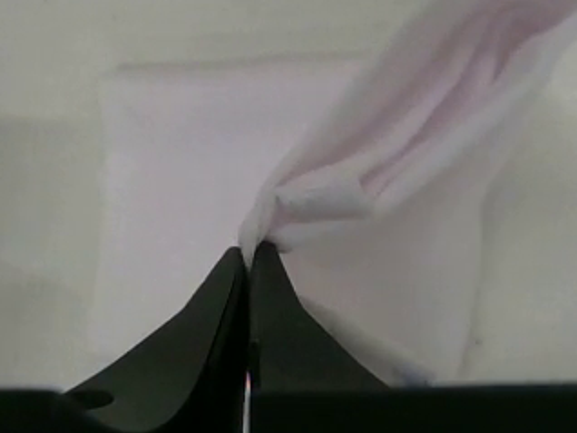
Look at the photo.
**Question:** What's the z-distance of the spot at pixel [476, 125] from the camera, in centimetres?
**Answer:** 20.2 cm

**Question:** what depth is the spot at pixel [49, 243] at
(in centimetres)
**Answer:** 39.8 cm

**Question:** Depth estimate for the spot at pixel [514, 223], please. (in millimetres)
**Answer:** 284 mm

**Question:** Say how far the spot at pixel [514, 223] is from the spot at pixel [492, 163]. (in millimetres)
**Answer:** 25 mm

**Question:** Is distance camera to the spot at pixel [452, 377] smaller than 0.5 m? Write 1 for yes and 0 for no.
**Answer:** 1

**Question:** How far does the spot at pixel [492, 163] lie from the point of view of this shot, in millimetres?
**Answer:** 284 mm

